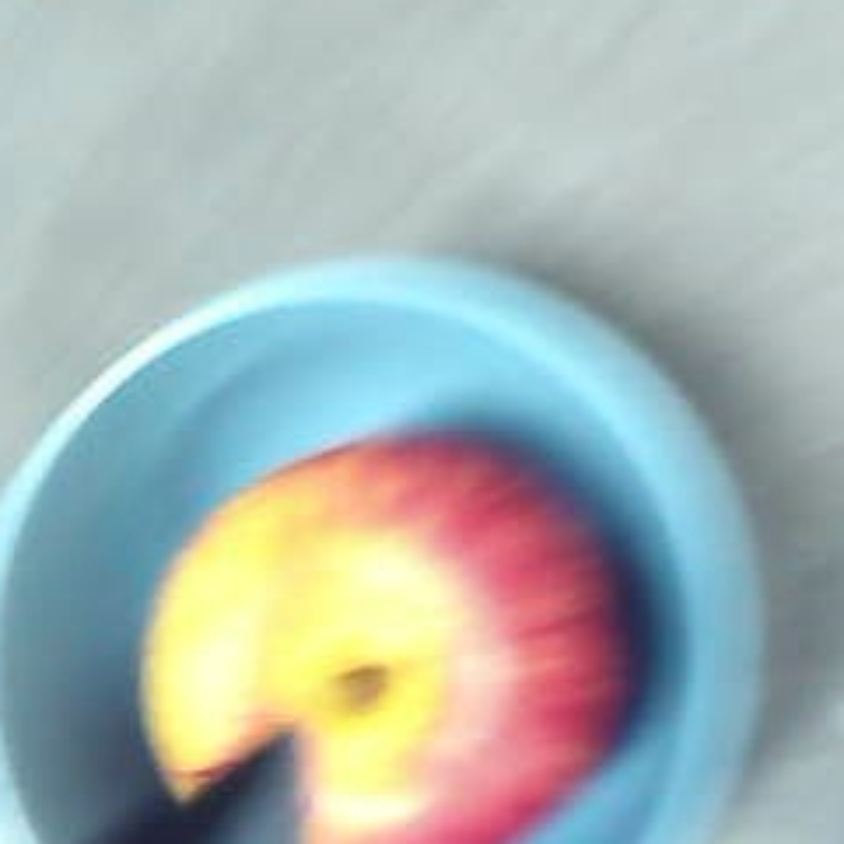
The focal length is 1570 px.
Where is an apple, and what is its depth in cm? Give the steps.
Position in the image: (400, 600)
Edges: (196, 536), (591, 770)
Size in the image = sqrt((591 - 196)^2 + (770 - 536)^2) = 459 px
Actual size ≈ 7.1 cm
Depth = focal length * actual size / size in the image = 1570 * 7.1 / 459 = 24.3 cm
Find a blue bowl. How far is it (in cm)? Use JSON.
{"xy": [344, 351], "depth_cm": 27.7}
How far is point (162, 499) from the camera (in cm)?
28.0
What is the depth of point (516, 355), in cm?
26.8
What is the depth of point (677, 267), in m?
0.308
